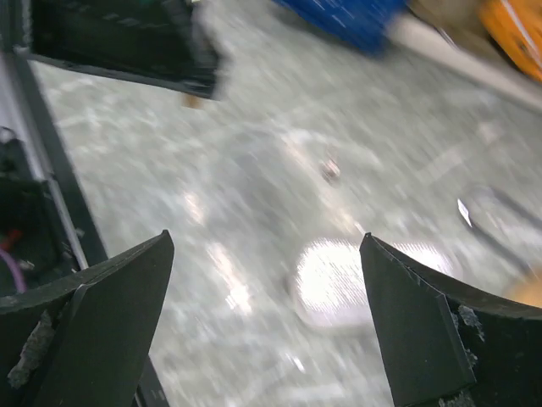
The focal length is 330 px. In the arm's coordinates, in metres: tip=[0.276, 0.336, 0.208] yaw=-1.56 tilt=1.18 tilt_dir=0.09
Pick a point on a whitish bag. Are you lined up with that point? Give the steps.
Whitish bag: pixel (339, 284)
Spot straight below the gripper: (313, 276)
Gap right in the picture ≈ 0.024 m
Gap up in the picture ≈ -0.008 m
Picture right, in the arm's axes = (cos(yaw), sin(yaw)) = (cos(-1.56), sin(-1.56)) = (0.011, -1.000)
Picture up, in the arm's axes = (-sin(yaw), cos(yaw)) = (1.000, 0.011)
Move = gap right × picture right + gap up × picture up = 0.024 × (0.011, -1.000) + (-0.008) × (1.000, 0.011) = (-0.008, -0.024) m
New position = tip + move = (0.276, 0.336) + (-0.008, -0.024) = (0.268, 0.312) m
Length of the move = √((-0.008)² + (-0.024)²) = 0.025 m
Lined up (within 0.02 m)? 0.025 ≥ 0.02, so no
